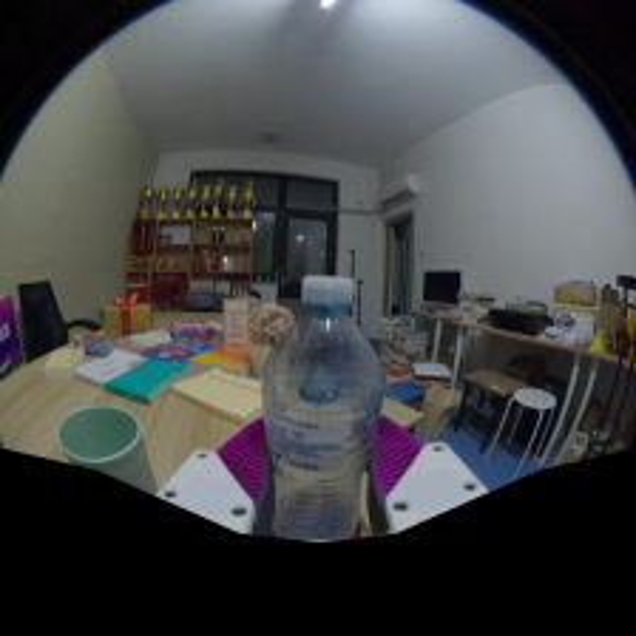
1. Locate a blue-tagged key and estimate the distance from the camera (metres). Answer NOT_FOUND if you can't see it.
NOT_FOUND
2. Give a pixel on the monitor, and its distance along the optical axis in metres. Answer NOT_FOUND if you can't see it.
(441, 288), 2.52 m
